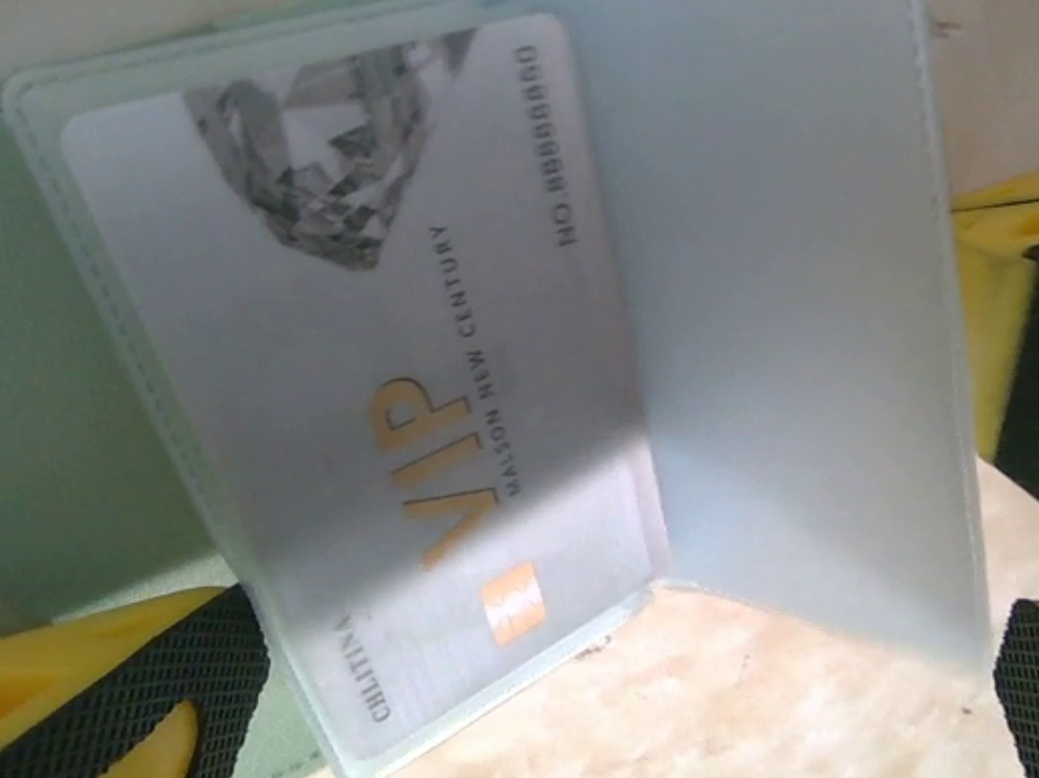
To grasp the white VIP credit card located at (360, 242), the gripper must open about 5.7 centimeters.
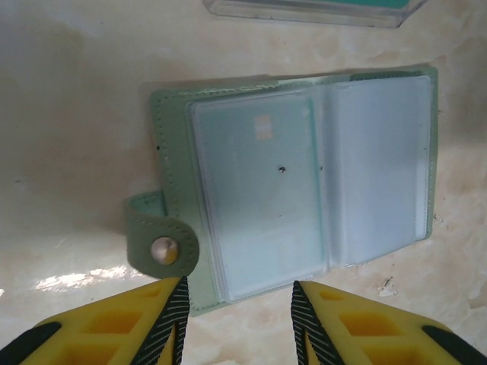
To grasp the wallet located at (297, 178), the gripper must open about 10.1 centimeters.
